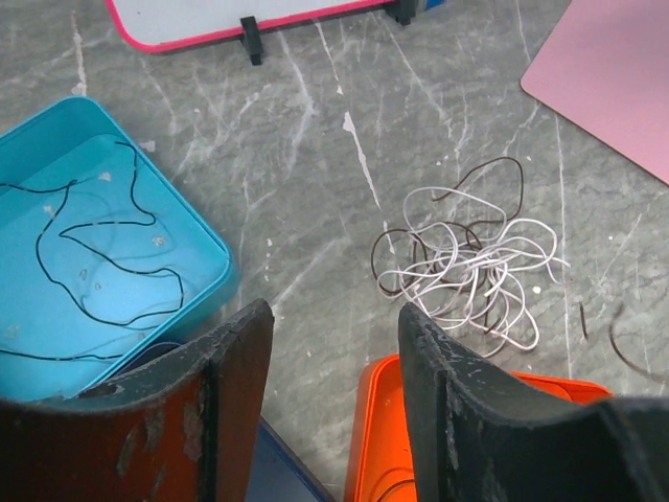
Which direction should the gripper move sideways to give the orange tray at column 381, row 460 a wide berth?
left
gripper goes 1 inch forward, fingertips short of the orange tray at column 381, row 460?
no
